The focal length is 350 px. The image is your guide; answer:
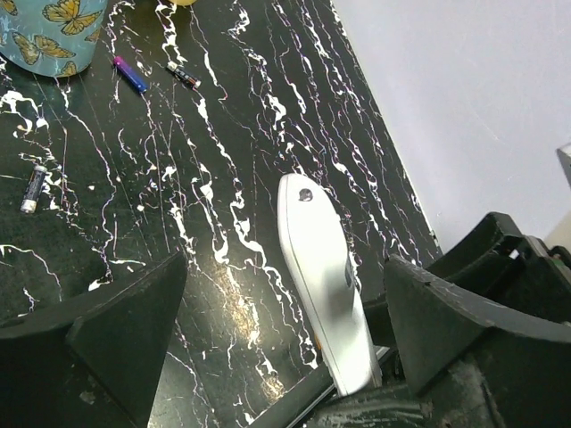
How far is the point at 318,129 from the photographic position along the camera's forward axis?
1.836 ft

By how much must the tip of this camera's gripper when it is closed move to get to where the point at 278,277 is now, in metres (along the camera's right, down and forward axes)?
(-0.008, 0.057, 0.291)

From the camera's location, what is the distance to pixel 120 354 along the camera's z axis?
9.1 centimetres

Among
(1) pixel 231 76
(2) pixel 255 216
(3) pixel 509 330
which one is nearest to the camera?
(3) pixel 509 330

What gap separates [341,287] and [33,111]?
0.34 m

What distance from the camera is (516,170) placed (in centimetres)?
60.6

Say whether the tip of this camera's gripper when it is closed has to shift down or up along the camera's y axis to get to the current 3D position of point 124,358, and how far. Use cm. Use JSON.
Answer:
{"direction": "down", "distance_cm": 1.9}

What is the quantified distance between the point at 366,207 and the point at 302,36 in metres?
0.32

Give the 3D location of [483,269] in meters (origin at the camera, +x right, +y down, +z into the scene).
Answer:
(0.099, 0.027, 0.175)

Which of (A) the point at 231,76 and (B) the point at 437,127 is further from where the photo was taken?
(B) the point at 437,127

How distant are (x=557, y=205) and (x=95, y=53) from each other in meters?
0.71

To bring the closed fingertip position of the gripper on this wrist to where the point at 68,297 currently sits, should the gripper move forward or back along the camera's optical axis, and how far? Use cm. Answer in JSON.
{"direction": "forward", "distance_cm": 15.2}

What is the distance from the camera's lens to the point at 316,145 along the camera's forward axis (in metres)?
0.55

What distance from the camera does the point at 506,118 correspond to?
0.59 metres

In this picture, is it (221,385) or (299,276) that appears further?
(221,385)

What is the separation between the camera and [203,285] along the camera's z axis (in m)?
0.38

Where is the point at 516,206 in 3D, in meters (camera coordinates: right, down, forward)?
(0.414, -0.020, 0.622)

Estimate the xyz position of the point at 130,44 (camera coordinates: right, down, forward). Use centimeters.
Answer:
(-18.1, -20.1, 40.0)

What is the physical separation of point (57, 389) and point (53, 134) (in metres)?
0.34

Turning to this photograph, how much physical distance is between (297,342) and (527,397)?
392mm

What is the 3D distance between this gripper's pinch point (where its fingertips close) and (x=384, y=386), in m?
0.08

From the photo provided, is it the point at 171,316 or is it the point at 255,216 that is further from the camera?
the point at 255,216

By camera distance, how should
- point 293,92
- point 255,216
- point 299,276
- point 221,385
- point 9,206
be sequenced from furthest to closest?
point 293,92 → point 255,216 → point 221,385 → point 9,206 → point 299,276

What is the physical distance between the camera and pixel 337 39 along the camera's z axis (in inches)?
26.12

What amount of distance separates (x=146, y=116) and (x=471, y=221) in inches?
24.11

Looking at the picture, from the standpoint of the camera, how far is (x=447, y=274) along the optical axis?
186mm

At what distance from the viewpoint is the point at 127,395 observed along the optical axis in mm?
95
